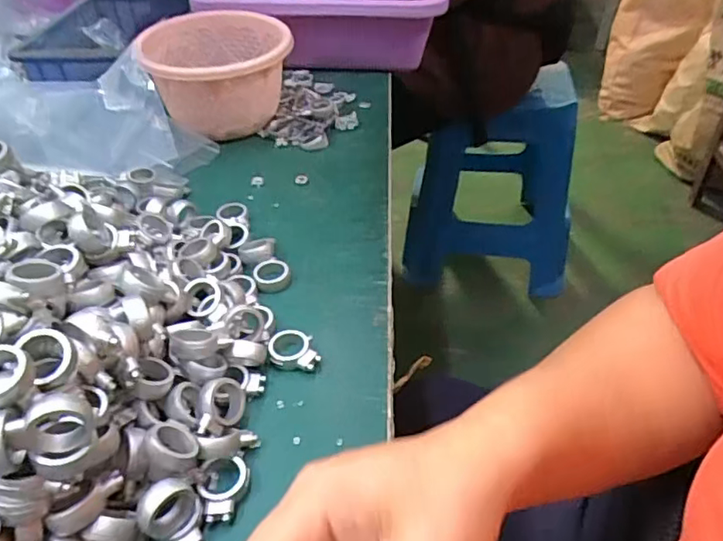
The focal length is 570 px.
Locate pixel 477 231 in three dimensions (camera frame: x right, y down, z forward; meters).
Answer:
(0.284, -0.097, 1.394)

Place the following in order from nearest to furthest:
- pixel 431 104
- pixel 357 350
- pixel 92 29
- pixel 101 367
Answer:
1. pixel 101 367
2. pixel 357 350
3. pixel 92 29
4. pixel 431 104

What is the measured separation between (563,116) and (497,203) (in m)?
0.43

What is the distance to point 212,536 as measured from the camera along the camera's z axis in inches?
10.78

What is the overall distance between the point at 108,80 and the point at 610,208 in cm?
131.4

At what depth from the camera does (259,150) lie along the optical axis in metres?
0.56

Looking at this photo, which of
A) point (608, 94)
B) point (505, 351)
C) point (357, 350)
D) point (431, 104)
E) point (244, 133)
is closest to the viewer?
point (357, 350)

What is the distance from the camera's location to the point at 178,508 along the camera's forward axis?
27.0 cm

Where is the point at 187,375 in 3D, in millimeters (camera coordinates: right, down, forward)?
(-99, 60, 319)

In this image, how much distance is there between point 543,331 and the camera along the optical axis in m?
1.32

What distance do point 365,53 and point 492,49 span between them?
44.5cm

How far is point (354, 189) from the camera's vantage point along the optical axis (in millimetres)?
501

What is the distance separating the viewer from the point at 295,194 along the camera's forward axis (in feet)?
1.65

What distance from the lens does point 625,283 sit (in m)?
1.37

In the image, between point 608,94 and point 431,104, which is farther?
point 608,94

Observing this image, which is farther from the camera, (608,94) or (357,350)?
(608,94)

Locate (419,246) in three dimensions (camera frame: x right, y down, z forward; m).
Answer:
(0.147, -0.061, 1.452)

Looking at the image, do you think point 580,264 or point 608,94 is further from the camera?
point 608,94

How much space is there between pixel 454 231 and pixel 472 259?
9.4 centimetres

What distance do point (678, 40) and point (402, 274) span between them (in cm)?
98.0

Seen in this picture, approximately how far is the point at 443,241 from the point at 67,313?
116.2cm

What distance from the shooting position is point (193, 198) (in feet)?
1.70

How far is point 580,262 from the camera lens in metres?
1.40
